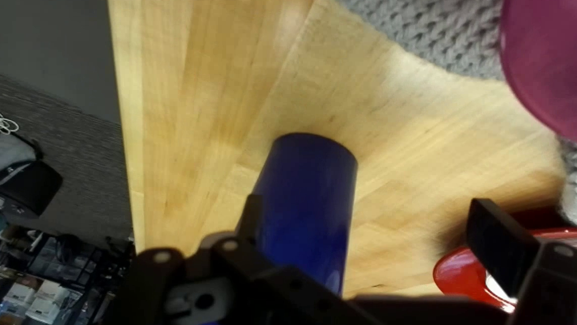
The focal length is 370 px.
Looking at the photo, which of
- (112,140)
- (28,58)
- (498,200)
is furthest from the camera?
(112,140)

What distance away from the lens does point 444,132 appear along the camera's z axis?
0.207 metres

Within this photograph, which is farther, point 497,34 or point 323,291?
point 497,34

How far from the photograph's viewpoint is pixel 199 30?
0.195m

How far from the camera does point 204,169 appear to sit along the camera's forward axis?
1.089 ft

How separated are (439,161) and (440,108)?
4.9 centimetres

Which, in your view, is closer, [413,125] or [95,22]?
[413,125]

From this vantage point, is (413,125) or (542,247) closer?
(542,247)

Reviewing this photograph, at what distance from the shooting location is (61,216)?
4.858 meters

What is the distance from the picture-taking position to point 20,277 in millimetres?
4901

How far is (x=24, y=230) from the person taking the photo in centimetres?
534.6

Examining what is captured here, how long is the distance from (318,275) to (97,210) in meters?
4.642

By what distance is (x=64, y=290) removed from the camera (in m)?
4.726

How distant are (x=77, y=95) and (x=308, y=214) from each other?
2467 mm

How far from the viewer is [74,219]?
15.789 feet

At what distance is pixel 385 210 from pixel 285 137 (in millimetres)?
114

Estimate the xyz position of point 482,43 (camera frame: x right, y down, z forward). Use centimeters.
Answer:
(7.3, -4.4, 13.7)

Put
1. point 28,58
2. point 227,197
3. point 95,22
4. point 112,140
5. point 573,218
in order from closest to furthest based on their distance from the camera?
point 573,218 < point 227,197 < point 95,22 < point 28,58 < point 112,140

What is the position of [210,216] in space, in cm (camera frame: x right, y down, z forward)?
(-9.2, 6.4, 44.0)

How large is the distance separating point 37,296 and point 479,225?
5864mm

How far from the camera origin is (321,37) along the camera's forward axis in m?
0.176

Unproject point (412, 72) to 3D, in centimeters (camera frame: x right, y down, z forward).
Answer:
(6.0, -4.3, 17.8)

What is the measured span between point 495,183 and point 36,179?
13.069ft
